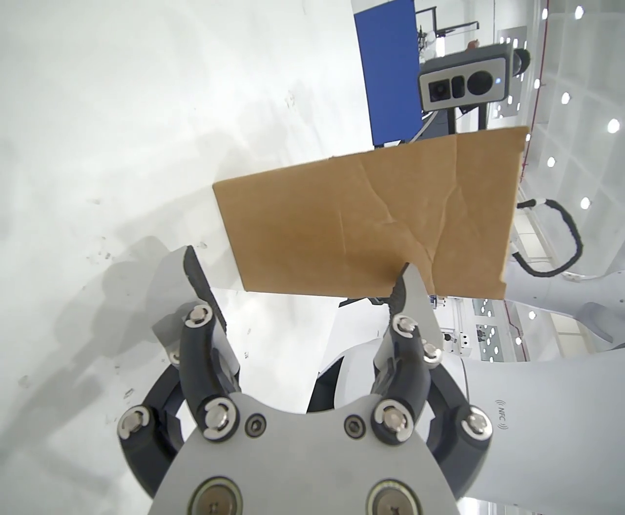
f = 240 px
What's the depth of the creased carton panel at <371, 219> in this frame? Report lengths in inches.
around 4.8 in

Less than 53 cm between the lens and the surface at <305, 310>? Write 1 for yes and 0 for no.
1

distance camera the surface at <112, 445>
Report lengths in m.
around 0.095 m

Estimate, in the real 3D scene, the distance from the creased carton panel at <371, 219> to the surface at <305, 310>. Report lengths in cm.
around 17.2 cm

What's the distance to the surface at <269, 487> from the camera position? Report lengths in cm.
around 4.7 cm

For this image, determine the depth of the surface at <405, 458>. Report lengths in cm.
around 5.1 cm

